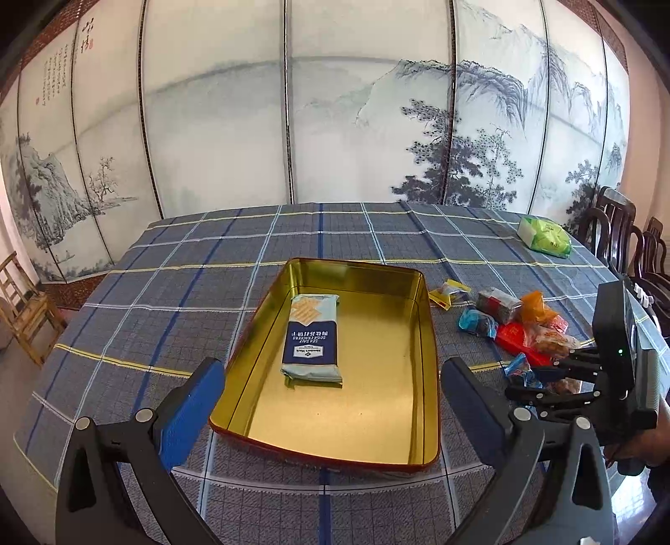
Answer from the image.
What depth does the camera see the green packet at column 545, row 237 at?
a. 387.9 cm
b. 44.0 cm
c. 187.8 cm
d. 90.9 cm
b.
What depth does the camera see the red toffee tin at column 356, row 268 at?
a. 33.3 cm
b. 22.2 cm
a.
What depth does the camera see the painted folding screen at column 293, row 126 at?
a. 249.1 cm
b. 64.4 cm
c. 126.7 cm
b.
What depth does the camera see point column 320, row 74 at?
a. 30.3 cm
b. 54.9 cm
b.
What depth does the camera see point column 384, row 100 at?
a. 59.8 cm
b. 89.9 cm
a.
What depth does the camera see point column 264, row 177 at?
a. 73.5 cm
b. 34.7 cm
a.
